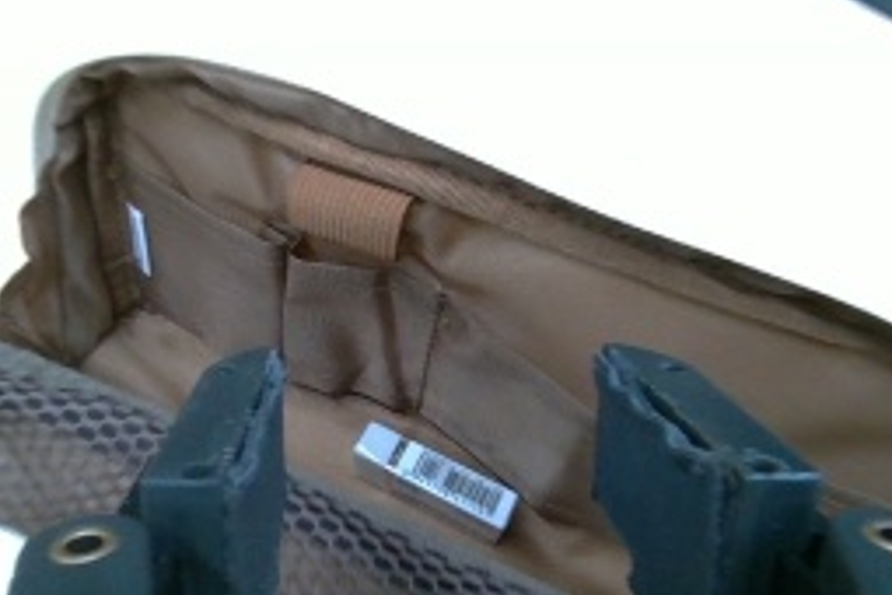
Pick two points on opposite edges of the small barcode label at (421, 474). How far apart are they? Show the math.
Actual size ≈ 4.4 cm
Endpoints: (356, 442), (510, 519)
Apparent size = √((510 - 356)² + (519 - 442)²) = 172 px
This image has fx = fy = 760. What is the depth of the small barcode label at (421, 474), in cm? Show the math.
Distance = focal length · actual size / apparent size = 760 · 4.4 / 172 = 19.4 cm
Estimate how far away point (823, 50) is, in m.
0.33
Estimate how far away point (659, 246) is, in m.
0.13
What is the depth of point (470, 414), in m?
0.19
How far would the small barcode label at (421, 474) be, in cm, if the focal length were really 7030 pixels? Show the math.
Distance = focal length · actual size / apparent size = 7030 · 4.4 / 172 = 179.8 cm
